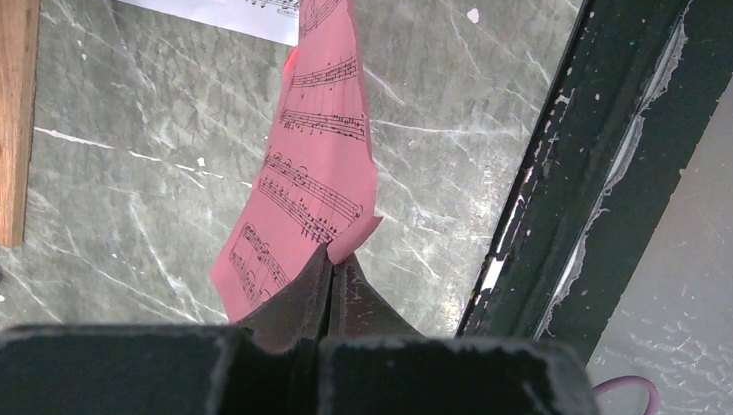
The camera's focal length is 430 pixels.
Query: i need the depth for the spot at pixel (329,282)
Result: It's about 106 mm away.
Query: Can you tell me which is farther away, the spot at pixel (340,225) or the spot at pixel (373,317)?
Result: The spot at pixel (340,225), I'd say.
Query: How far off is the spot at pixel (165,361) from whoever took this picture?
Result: About 32 mm.
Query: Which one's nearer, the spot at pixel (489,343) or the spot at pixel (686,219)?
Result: The spot at pixel (489,343) is nearer.
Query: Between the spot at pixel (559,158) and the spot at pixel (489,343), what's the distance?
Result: 348 mm or so.
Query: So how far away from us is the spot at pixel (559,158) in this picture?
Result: That's 347 mm.
